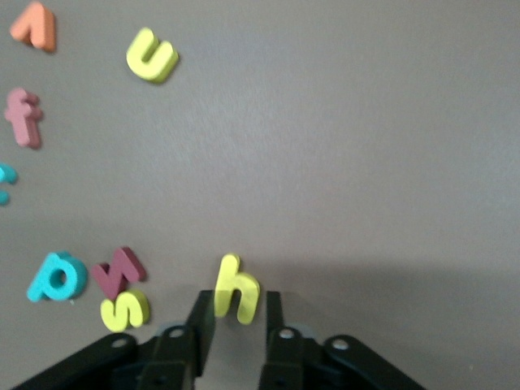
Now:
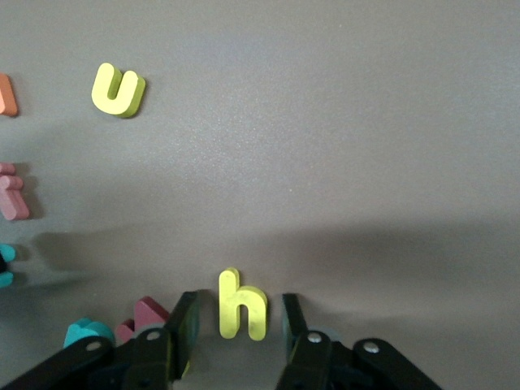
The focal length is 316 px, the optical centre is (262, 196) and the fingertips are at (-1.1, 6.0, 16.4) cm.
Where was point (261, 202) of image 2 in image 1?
[251, 191]
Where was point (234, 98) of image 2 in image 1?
[252, 92]
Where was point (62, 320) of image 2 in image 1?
[43, 246]
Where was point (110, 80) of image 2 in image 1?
[146, 45]
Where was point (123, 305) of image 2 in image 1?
[102, 248]
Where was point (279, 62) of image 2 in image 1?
[301, 73]
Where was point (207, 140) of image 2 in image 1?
[219, 123]
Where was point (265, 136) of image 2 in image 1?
[270, 134]
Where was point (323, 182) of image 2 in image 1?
[310, 188]
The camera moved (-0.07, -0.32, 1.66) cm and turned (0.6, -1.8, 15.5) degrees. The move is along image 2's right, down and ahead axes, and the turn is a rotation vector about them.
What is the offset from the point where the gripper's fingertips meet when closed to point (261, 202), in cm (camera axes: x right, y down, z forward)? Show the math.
In image 1: (251, 191)
Lens distortion: small
With the camera's turn undone = (251, 191) rotated by (-0.6, 1.8, -15.5) degrees = (260, 196)
Disparity in y = 196 - 202 = -6 px, too small to triangulate
Estimated depth ≈ 15.8 cm
Right of the camera = (x - centre x) * depth / focal length = (261 - 262) * 15.8 / 316 = -0.1 cm
Down from the camera = (y - centre y) * depth / focal length = (202 - 196) * 15.8 / 316 = 0.3 cm
From the fingertips = (right, down, depth) - fingertips = (-0.1, 0.3, 15.8) - (-1.1, 6.0, 16.4) = (1.0, -5.7, -0.6) cm
Between the fingers? no
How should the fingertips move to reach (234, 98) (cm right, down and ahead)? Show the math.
In image 1: (252, 92)
Lens distortion: small
With the camera's turn undone = (252, 92) rotated by (-0.6, 1.8, -15.5) degrees = (235, 101)
Disparity in y = 101 - 98 = 3 px, too small to triangulate
Estimated depth ≈ 16.0 cm
Right of the camera = (x - centre x) * depth / focal length = (234 - 262) * 16.0 / 316 = -1.4 cm
Down from the camera = (y - centre y) * depth / focal length = (98 - 196) * 16.0 / 316 = -5.0 cm
From the fingertips = (right, down, depth) - fingertips = (-1.4, -5.0, 16.0) - (-1.1, 6.0, 16.4) = (-0.3, -11.0, -0.4) cm
Between the fingers? no
